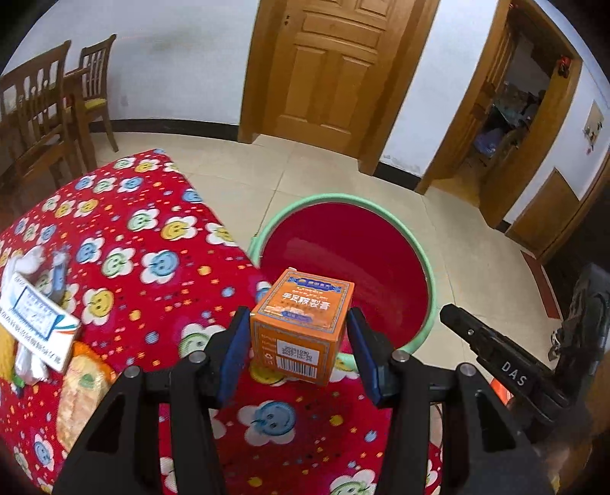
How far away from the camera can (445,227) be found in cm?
136.0

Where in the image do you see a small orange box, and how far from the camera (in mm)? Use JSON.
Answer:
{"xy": [300, 327], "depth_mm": 103}

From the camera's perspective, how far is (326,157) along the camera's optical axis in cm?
156.9

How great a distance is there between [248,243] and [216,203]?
0.987 ft

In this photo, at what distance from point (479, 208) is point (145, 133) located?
3.039 m

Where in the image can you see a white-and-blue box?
(38, 320)

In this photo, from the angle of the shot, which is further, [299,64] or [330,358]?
[299,64]

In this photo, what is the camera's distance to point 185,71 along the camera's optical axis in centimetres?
108.5

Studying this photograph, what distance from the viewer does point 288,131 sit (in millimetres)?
1578

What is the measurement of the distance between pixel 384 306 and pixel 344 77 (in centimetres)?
151.5

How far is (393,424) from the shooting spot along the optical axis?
0.049 metres

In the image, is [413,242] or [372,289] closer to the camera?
[413,242]

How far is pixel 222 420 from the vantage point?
0.119 meters

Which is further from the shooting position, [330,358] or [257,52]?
[257,52]

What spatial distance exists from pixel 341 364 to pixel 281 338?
84 mm

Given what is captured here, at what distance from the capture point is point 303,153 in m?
1.535

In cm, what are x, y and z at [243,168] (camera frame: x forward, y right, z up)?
(129.6, -35.2, 49.4)

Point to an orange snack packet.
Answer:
(79, 388)

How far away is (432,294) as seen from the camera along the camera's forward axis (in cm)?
26.5

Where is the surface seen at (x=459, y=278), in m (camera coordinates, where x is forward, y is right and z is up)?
(1.081, 0.868, -0.147)

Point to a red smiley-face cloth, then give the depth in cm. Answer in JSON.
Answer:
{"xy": [152, 248], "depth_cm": 19.2}
